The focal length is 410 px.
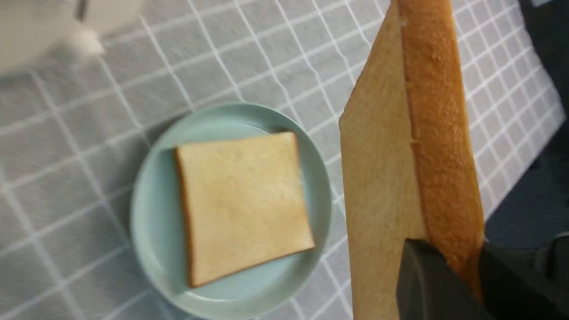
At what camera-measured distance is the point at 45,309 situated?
266 millimetres

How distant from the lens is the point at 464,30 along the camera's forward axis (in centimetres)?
64.7

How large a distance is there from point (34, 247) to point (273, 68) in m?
0.27

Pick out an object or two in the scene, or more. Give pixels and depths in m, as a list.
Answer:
- plate (149,215): 0.314 m

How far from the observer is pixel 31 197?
27.8 cm

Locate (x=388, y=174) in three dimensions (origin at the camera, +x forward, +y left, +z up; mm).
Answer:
(135, -34, -5)

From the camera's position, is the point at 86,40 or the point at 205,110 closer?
the point at 86,40

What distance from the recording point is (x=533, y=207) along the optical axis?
48.28 inches

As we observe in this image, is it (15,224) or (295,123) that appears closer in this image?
(15,224)

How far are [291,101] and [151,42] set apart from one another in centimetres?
15.0

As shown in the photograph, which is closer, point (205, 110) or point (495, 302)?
point (495, 302)

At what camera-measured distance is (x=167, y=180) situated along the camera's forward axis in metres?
0.33

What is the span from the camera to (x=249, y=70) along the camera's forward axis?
1.354 feet

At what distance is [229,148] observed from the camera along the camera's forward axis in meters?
0.34

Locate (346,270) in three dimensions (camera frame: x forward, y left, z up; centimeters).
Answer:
(42.4, -6.4, -11.5)

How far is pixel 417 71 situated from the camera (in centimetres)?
11.4

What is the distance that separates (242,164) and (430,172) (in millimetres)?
246

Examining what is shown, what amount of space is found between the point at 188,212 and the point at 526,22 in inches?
29.43
